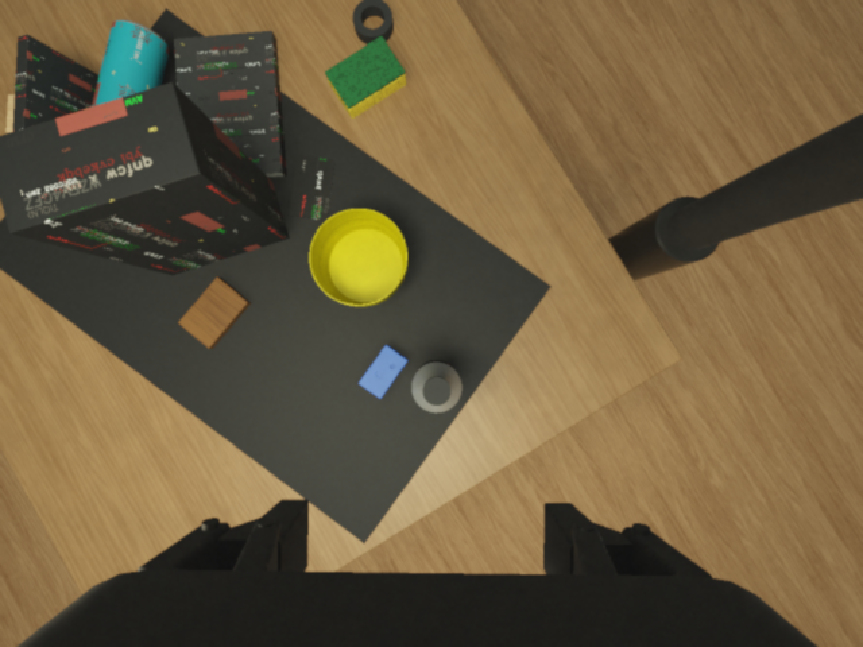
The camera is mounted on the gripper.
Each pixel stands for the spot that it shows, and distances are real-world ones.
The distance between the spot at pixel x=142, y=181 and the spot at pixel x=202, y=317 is 10.3 inches.
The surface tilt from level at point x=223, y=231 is 90°.
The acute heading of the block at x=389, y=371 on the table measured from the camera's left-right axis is 55°.
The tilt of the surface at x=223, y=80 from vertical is 90°.
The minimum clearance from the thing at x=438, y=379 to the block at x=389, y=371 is 0.7 inches.
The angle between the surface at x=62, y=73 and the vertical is 16°.
